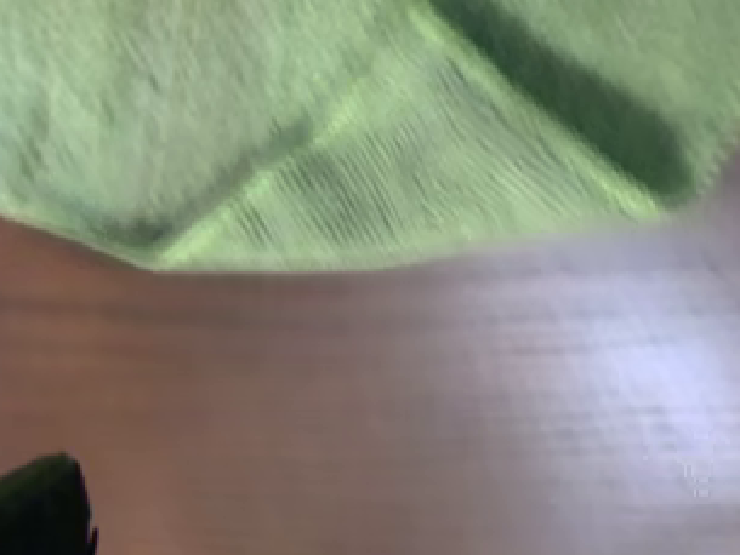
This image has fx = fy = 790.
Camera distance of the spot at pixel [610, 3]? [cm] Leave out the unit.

14.7

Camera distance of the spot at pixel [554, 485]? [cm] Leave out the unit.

20.0

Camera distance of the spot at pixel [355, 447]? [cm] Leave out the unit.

22.8

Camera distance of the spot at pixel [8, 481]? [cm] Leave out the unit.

9.3

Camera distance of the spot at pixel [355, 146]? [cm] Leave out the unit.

18.6

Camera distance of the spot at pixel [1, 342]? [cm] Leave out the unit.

29.1

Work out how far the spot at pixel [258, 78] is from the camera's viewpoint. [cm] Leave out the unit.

19.3

